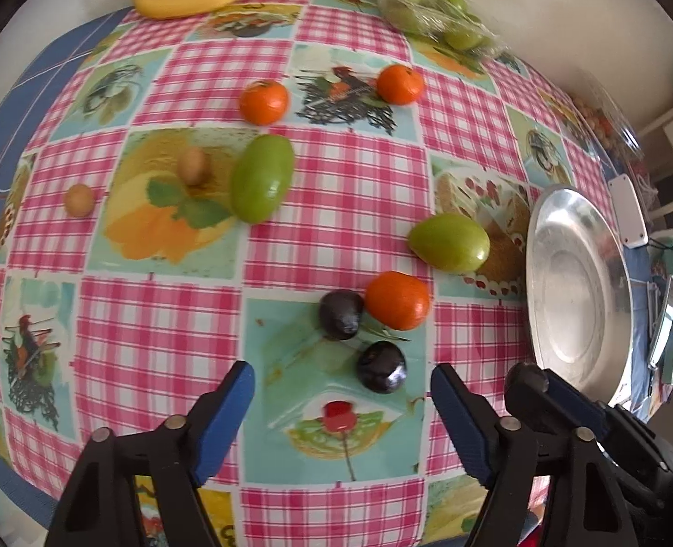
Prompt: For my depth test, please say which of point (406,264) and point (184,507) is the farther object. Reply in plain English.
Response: Ranking point (406,264) and point (184,507) by depth, the farther comes out as point (406,264).

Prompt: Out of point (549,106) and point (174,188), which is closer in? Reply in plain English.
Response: Of point (549,106) and point (174,188), the one in front from the camera's view is point (174,188).

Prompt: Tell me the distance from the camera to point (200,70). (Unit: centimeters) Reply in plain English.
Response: The camera is separated from point (200,70) by 19.1 cm.

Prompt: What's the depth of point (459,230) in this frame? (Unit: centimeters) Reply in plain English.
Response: The distance between the camera and point (459,230) comes out to 16.1 cm.

